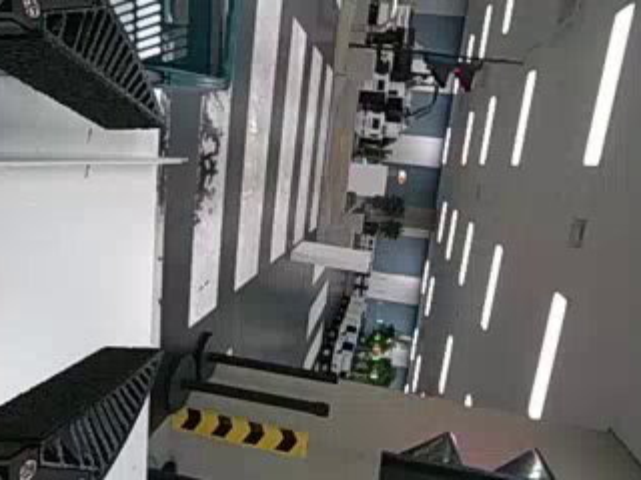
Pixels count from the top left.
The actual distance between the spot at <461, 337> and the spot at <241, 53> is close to 6.61 m.
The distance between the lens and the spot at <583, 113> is 4.02 m.
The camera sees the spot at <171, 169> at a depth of 2.10 m.
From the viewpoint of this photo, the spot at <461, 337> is 7.83 m away.
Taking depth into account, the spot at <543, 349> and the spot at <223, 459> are 3.11 m apart.
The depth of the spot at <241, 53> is 2.74 m.
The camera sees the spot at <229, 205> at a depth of 2.92 m.
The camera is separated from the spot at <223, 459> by 2.40 m.
